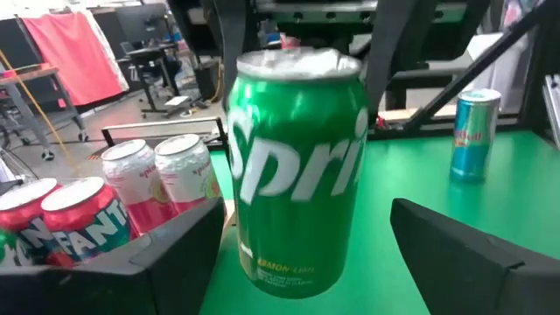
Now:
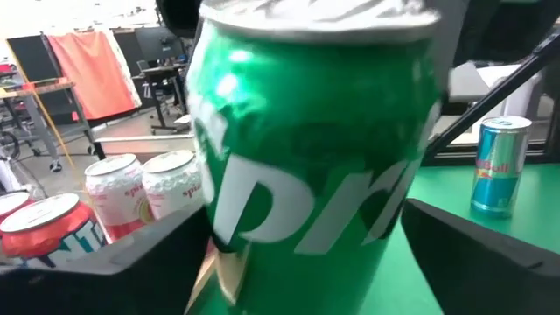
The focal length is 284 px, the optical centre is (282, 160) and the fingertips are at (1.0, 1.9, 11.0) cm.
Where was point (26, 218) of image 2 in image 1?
[61, 199]
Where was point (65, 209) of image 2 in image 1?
[94, 191]
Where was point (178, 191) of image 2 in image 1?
[188, 170]
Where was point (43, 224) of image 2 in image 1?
[77, 204]
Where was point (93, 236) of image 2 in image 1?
[119, 212]
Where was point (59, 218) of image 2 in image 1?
[90, 198]
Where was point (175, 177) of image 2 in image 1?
[185, 158]
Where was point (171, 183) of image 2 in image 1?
[182, 163]
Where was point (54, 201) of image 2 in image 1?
[82, 184]
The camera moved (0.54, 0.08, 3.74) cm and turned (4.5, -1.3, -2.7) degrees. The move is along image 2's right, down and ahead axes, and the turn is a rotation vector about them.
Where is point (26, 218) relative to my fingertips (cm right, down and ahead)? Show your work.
Match in image 1: (61, 199)
Lens distortion: small
With the camera's turn undone = (61, 199) rotated by (-4.5, 1.3, 2.7) degrees = (66, 211)
Parallax in x = 66 - 26 = 40 px
Pixels from centre = 66 - 282 = -216 px
Depth = (focal length * move right - pixels from centre * move ahead) / parallax = (284 * 0.54 - (-216) * 3.74) / 40 = (153.36 - (-807.84)) / 40 = 961.2 / 40 = 24.0 cm
Right of the camera ≈ -21.9 cm
Down from the camera ≈ 5.0 cm
Offset = (right, down, depth) - fingertips = (-21.9, 5.0, 24.0) - (1.0, 1.9, 11.0) = (-22.9, 3.1, 13.0) cm
Between the fingers? no
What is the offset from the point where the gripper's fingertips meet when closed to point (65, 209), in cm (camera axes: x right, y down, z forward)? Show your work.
Match in image 1: (94, 191)
Lens distortion: small
With the camera's turn undone = (94, 191) rotated by (-4.5, 1.3, 2.7) degrees = (99, 204)
Parallax in x = 99 - 65 = 34 px
Pixels from centre = 99 - 282 = -183 px
Depth = (focal length * move right - pixels from centre * move ahead) / parallax = (284 * 0.54 - (-183) * 3.74) / 34 = (153.36 - (-684.42)) / 34 = 837.78 / 34 = 24.6 cm
Right of the camera ≈ -19.1 cm
Down from the camera ≈ 4.4 cm
Offset = (right, down, depth) - fingertips = (-19.1, 4.4, 24.6) - (1.0, 1.9, 11.0) = (-20.1, 2.5, 13.6) cm
Between the fingers? no
